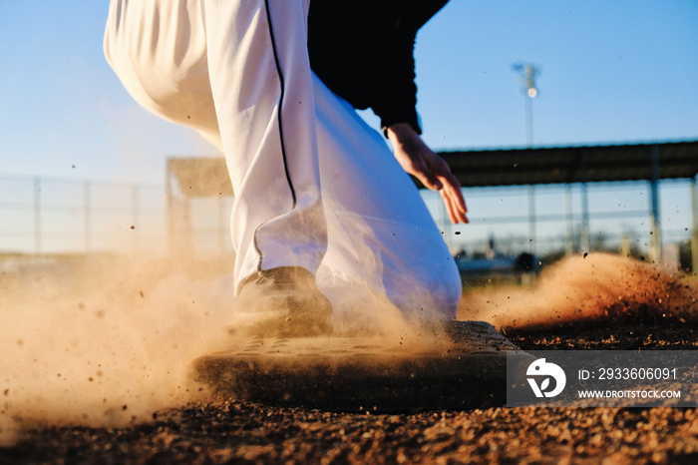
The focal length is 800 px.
Prompt: Tell me how far into the scene the dirty shoe seen at (282, 304) sits, measured from the camera. Report lengths in cm. Roughly is fine. Just the number.
Response: 101

Prompt: Depth check: which is nearer the camera, the baseball base seen at (366, 372) or pixel (438, 290)?
Response: baseball base seen at (366, 372)

Prompt: Kindly provide the distance between the baseball base seen at (366, 372) and pixel (347, 316). Report lengths in cm. Roughly is fine. Just the number.
Response: 27

Prompt: Pixel (347, 316) closer than 61 cm to the lens?
Response: no

